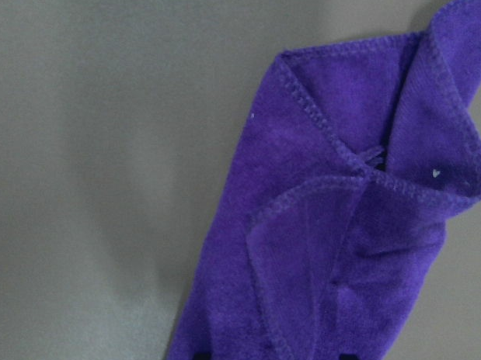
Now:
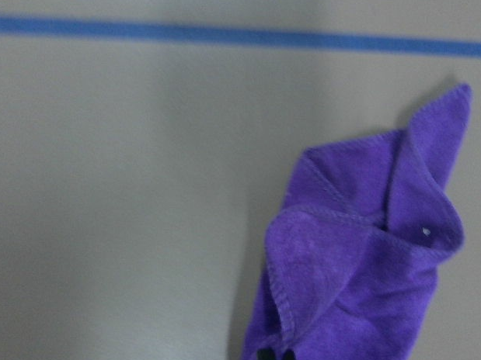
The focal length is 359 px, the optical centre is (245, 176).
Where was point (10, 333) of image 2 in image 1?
out of view
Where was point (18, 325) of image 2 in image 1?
out of view
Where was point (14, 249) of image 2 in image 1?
out of view
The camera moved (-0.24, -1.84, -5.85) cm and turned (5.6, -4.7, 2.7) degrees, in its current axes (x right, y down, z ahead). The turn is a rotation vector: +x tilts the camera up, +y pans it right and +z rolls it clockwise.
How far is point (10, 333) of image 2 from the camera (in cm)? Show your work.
Same point in image 1: out of view, so can't triangulate
Depth ≈ 19.6 cm
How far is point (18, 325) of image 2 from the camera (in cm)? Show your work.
Same point in image 1: out of view, so can't triangulate
Depth ≈ 19.7 cm
